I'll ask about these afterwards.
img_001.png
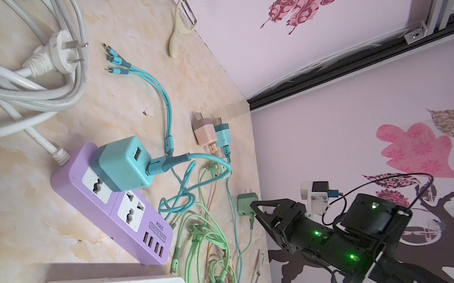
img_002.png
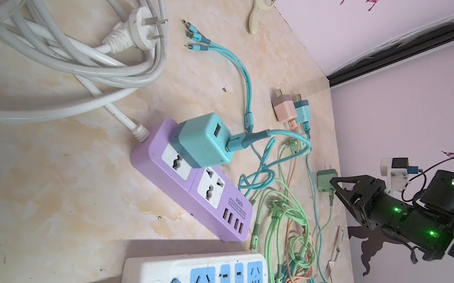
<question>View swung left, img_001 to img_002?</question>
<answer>yes</answer>
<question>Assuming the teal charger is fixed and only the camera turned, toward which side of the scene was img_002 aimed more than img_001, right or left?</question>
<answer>left</answer>
